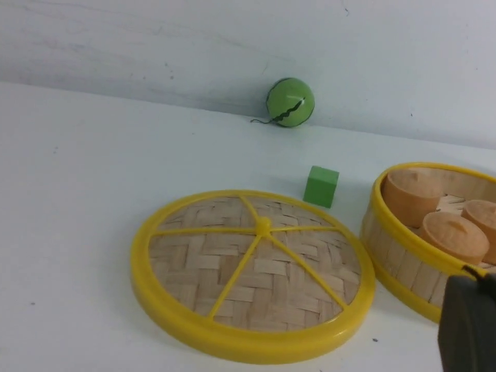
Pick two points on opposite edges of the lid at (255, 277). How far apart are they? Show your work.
True size ≈ 21.2 cm
Edges: (130, 264), (374, 290)
Size in the image = √((374 − 130)² + (290 − 264)²) = 245 px
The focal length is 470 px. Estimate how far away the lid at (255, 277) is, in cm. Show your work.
Distance = focal length × true size / size in the image = 470 × 21.2 / 245 = 40.7 cm
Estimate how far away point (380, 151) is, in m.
0.74
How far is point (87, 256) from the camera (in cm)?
40.9
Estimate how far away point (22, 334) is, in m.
0.33
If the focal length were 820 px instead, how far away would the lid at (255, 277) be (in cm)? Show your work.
Distance = focal length × true size / size in the image = 820 × 21.2 / 245 = 71.0 cm
